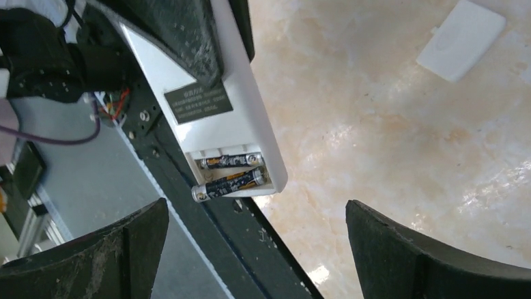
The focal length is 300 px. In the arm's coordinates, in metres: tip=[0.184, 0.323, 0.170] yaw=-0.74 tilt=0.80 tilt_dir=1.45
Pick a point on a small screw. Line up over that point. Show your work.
Small screw: pixel (144, 115)
Spot straight below the gripper: (345, 152)
Error right in the image ≈ -0.280 m
Error up in the image ≈ 0.023 m
Image right, in the arm's axes = (cos(yaw), sin(yaw)) = (cos(-0.74), sin(-0.74)) = (0.738, -0.674)
Image up, in the arm's axes = (-sin(yaw), cos(yaw)) = (0.674, 0.738)
Move = error right × image right + error up × image up = -0.280 × (0.738, -0.674) + 0.023 × (0.674, 0.738) = (-0.191, 0.206) m
Goal = tip + move = (0.184, 0.323) + (-0.191, 0.206) = (-0.007, 0.529) m
Distance to move = √((-0.191)² + 0.206²) = 0.281 m
Lined up to begin with (within 0.02 m)? 0.281 ≥ 0.02, so no
